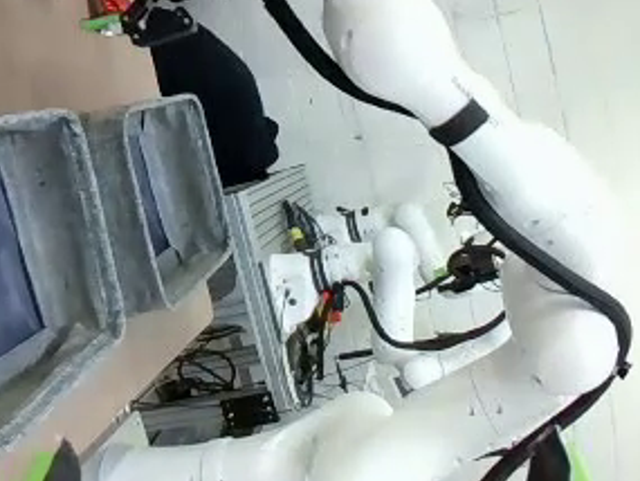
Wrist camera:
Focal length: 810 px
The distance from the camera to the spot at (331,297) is 234 cm.
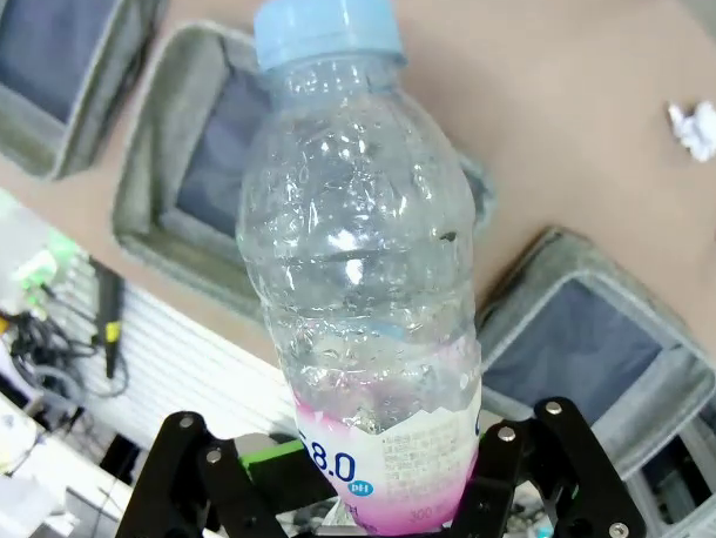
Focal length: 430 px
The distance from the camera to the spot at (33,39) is 33 cm.
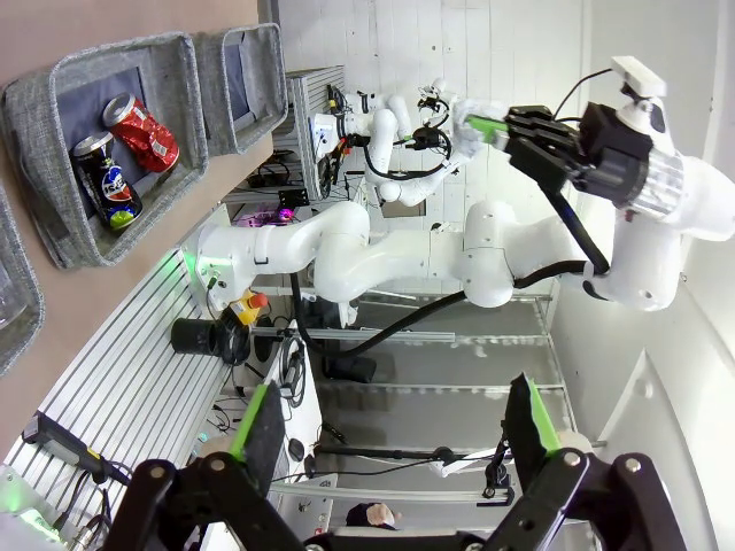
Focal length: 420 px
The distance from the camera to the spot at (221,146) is 65 cm.
